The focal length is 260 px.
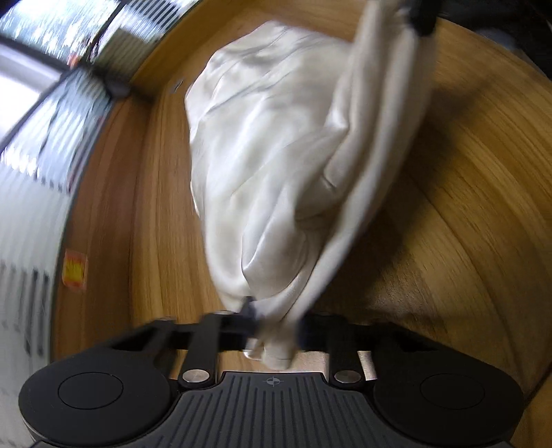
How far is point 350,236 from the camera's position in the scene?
0.372 feet

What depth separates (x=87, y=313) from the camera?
290 mm

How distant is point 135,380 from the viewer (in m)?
0.052

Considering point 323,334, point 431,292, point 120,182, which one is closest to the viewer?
point 323,334

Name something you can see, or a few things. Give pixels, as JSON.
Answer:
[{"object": "garment", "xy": [269, 155]}]

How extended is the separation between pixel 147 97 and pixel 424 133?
35.80 inches

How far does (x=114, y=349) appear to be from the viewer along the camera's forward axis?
6.4 cm

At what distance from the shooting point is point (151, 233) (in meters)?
0.395

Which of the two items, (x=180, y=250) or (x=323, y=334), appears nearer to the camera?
(x=323, y=334)

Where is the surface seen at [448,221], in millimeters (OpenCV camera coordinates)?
(116, -12, 143)

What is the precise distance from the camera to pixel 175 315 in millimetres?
290

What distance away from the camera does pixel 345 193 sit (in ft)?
0.378

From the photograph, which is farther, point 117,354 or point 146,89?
point 146,89

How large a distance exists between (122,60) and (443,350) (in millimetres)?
986

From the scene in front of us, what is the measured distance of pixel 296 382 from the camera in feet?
0.190

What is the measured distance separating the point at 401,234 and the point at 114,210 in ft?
1.569

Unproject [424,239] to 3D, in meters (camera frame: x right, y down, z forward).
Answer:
(0.100, 0.000, 0.151)

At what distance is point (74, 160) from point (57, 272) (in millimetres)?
264
